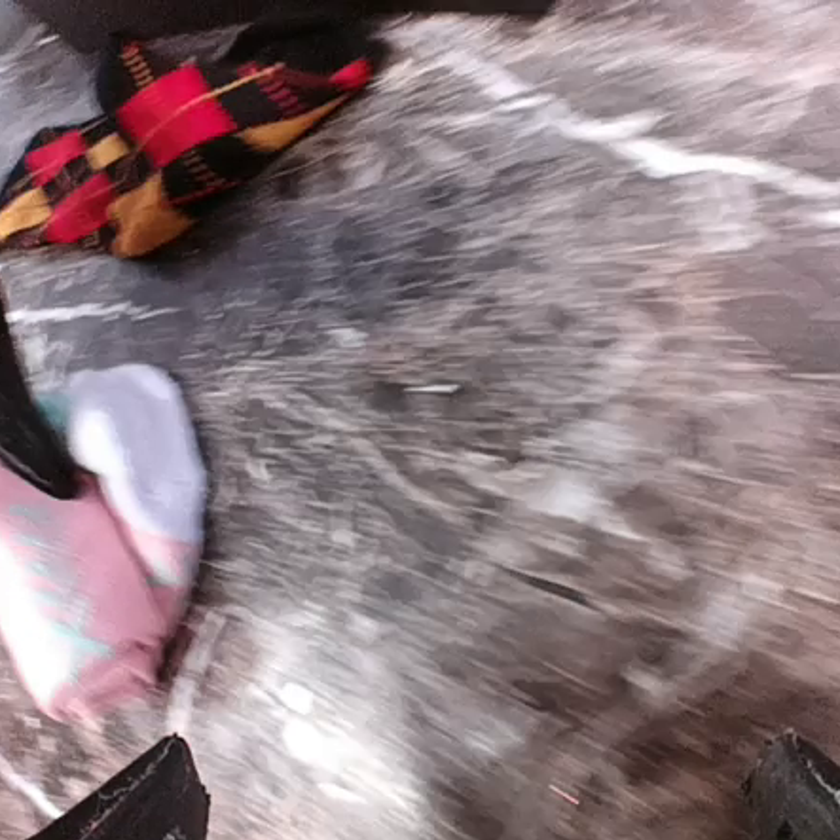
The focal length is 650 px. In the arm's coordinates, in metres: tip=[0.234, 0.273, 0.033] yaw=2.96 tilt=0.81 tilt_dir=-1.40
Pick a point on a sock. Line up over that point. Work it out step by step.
Sock: pixel (84, 626)
Going straight down, the gripper lands at: (525, 760)
Error right in the image: about -0.099 m
Error up in the image: about 0.024 m
Image right, in the arm's axes = (cos(yaw), sin(yaw)) = (cos(2.96), sin(2.96)) = (-0.984, 0.181)
Image up, in the arm's axes = (-sin(yaw), cos(yaw)) = (-0.181, -0.984)
Move = error right * image right + error up * image up = -0.099 * (-0.984, 0.181) + 0.024 * (-0.181, -0.984) = (0.093, -0.042) m
Goal = tip + move = (0.234, 0.273) + (0.093, -0.042) = (0.327, 0.231) m
Distance to move = sqrt(0.093^2 + (-0.042)^2) = 0.102 m
Lined up before the move (within 0.02 m)? 0.102 >= 0.02, so no
